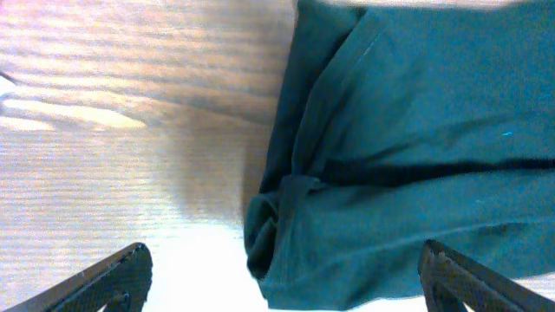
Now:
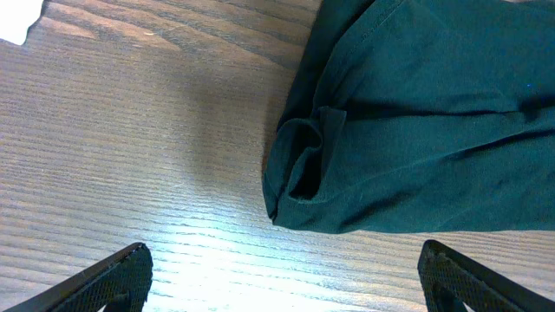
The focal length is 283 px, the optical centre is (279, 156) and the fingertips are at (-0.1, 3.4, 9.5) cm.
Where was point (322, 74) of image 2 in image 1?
[298, 128]
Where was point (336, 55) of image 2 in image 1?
[312, 105]
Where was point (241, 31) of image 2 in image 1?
[208, 94]
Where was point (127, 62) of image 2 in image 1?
[90, 149]
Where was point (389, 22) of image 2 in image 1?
[370, 55]
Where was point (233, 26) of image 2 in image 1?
[199, 90]
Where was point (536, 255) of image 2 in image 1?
out of view
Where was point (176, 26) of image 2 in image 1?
[138, 101]
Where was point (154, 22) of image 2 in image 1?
[114, 100]
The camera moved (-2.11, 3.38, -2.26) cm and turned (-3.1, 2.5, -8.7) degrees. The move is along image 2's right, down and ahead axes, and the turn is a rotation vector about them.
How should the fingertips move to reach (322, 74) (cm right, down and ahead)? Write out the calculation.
Same point in image 1: (298, 128)
Lens distortion: small
With the camera's turn undone = (298, 128) rotated by (3.1, -2.5, 8.7) degrees = (291, 115)
Shift in y = 115 - 74 = 41 px
Pixels from centre = 115 - 156 = -41 px
Depth = (focal length * move down - pixels from centre * move ahead) / shift = (283 * 3.38 - (-41) * (-2.26)) / 41 = (956.54 - 92.66) / 41 = 863.88 / 41 = 21.1 cm
Right of the camera = (x - centre x) * depth / focal length = (322 - 279) * 21.1 / 283 = 3.2 cm
Down from the camera = (y - centre y) * depth / focal length = (74 - 156) * 21.1 / 283 = -6.1 cm
Offset = (right, down, depth) - fingertips = (3.2, -6.1, 21.1) - (-0.1, 3.4, 9.5) = (3.3, -9.5, 11.6) cm
Between the fingers? no
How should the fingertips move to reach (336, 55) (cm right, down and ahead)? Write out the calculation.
Same point in image 1: (312, 105)
Lens distortion: small
With the camera's turn undone = (312, 105) rotated by (3.1, -2.5, 8.7) degrees = (308, 94)
Shift in y = 94 - 55 = 39 px
Pixels from centre = 94 - 156 = -62 px
Depth = (focal length * move down - pixels from centre * move ahead) / shift = (283 * 3.38 - (-62) * (-2.26)) / 39 = (956.54 - 140.12) / 39 = 816.42 / 39 = 20.9 cm
Right of the camera = (x - centre x) * depth / focal length = (336 - 279) * 20.9 / 283 = 4.2 cm
Down from the camera = (y - centre y) * depth / focal length = (55 - 156) * 20.9 / 283 = -7.5 cm
Offset = (right, down, depth) - fingertips = (4.2, -7.5, 20.9) - (-0.1, 3.4, 9.5) = (4.3, -10.9, 11.4) cm
Between the fingers? no
